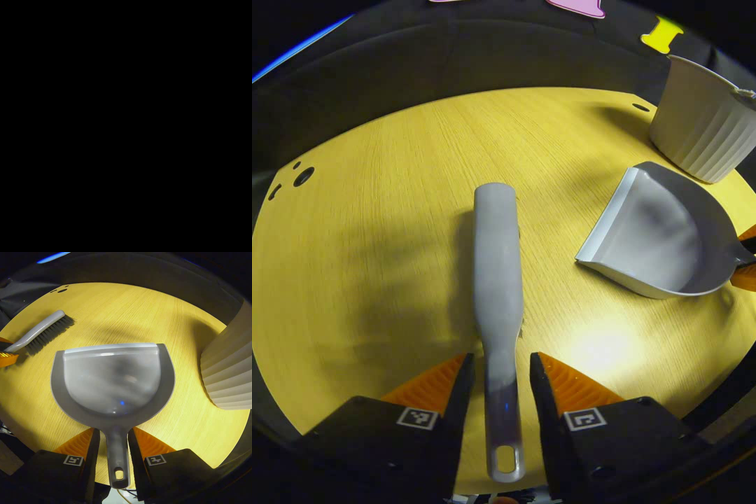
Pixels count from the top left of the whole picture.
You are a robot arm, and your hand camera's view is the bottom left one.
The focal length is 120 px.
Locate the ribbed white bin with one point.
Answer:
(240, 374)

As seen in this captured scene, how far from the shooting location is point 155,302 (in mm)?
263

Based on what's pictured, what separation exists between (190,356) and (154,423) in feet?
0.565

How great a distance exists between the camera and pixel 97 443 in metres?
0.105

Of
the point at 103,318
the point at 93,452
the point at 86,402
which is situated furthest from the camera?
the point at 103,318

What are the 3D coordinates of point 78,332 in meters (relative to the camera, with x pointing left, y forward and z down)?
(0.096, 0.199, -0.107)

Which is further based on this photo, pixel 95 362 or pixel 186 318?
pixel 186 318

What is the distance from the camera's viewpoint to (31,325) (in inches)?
7.82

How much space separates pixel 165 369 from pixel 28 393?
10.26 inches

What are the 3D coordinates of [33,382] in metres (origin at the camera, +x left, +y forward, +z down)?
(0.183, 0.166, 0.009)

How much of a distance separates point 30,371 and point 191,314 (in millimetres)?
488

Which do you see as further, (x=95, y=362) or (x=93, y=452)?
(x=95, y=362)

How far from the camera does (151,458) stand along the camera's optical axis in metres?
0.061

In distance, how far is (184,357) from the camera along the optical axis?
21.1cm

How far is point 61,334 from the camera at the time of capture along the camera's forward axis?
19.5 cm

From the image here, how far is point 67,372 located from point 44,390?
6.9 cm

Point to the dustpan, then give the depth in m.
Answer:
[113, 383], 0.166 m

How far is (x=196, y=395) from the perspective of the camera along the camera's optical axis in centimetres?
19.3

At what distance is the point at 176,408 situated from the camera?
18.0 centimetres
